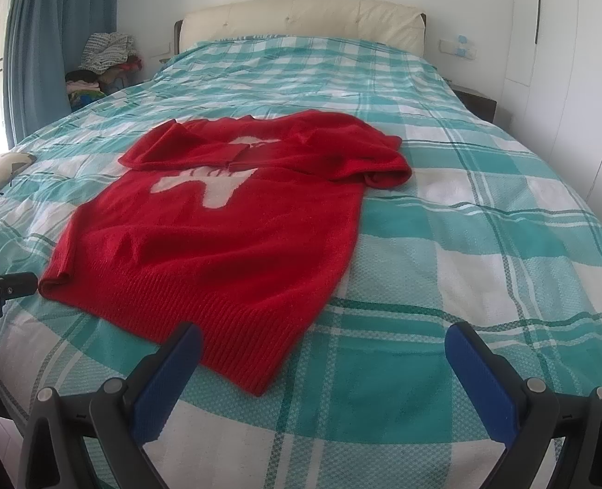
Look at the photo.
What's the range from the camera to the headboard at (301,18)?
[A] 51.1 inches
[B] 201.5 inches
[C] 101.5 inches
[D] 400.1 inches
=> [A]
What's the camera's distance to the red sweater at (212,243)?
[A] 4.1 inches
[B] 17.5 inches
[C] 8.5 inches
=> [C]
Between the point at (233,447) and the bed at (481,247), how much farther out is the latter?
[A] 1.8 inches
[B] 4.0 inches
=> [B]
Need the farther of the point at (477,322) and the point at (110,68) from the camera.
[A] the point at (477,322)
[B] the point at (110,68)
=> [B]
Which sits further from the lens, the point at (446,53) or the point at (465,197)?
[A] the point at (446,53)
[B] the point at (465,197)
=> [A]
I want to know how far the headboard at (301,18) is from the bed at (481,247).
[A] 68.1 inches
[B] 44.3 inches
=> [A]
